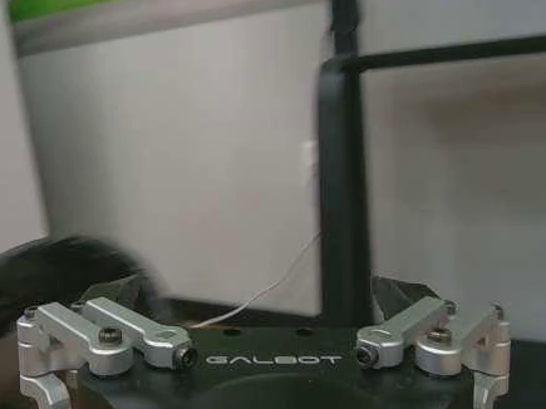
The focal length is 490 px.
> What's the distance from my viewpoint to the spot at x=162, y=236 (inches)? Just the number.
46.7
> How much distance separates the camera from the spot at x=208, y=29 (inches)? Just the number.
38.7
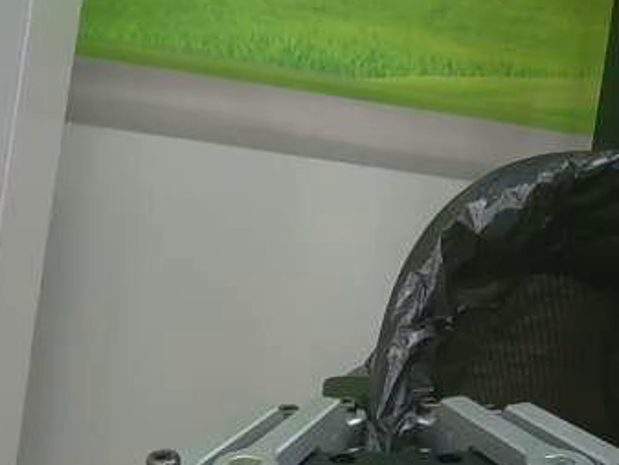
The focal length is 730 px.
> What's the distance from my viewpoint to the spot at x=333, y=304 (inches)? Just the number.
38.4
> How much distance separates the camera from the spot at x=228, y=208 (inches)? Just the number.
37.8
